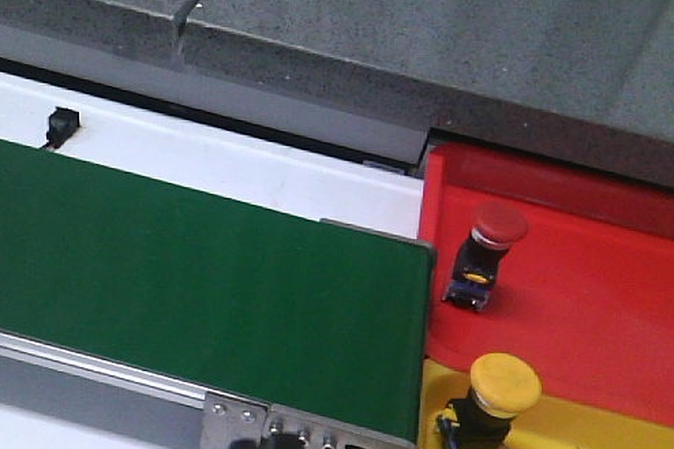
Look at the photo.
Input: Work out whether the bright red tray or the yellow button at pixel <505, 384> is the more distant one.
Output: bright red tray
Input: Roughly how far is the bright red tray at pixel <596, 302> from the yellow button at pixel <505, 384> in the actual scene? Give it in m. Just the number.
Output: 0.209
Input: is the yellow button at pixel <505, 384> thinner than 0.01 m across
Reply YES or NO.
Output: NO
